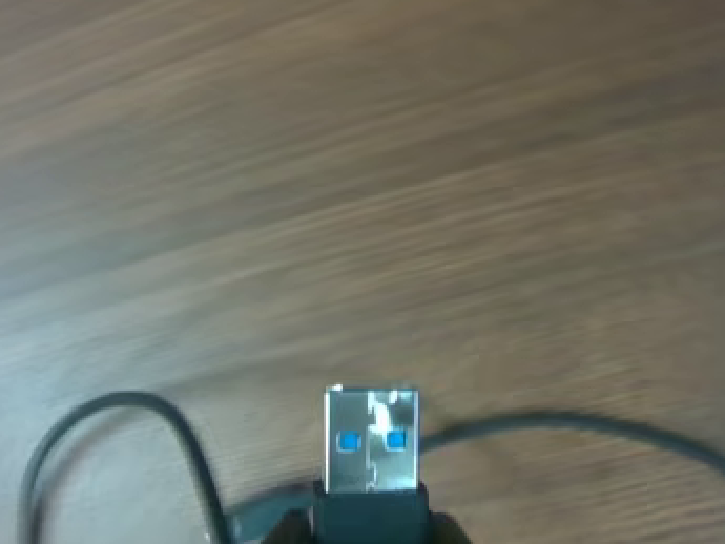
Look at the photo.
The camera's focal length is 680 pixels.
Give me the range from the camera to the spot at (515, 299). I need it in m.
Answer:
approx. 0.208 m
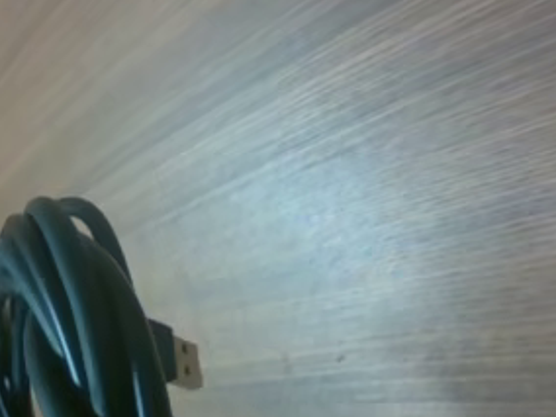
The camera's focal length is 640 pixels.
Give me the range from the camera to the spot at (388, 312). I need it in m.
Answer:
approx. 0.295 m
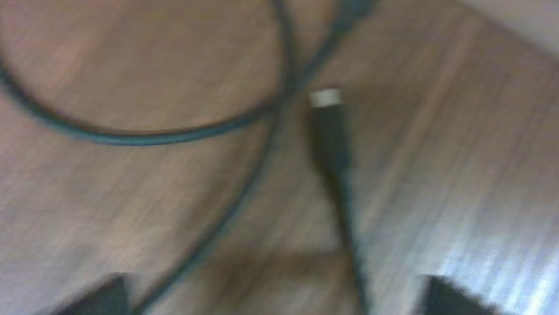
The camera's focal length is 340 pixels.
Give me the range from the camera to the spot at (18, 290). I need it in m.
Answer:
approx. 0.112 m
